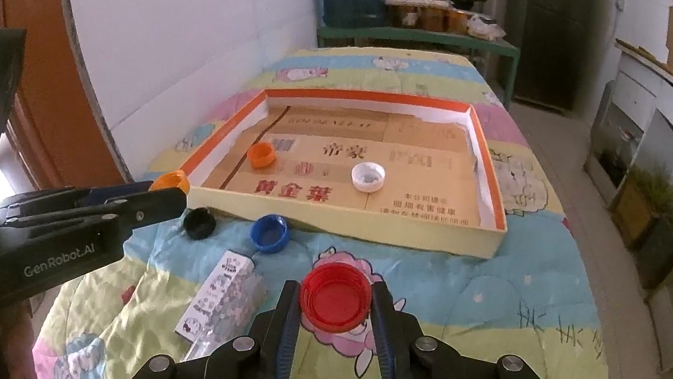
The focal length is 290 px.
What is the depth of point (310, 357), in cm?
16.2
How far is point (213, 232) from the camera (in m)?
0.240
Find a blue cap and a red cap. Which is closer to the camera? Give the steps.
Blue cap: pixel (269, 233), depth ≈ 22.9 cm
Red cap: pixel (336, 291), depth ≈ 11.7 cm
Depths: 11.7 < 22.9
Closer to the camera: red cap
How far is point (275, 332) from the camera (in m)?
0.081
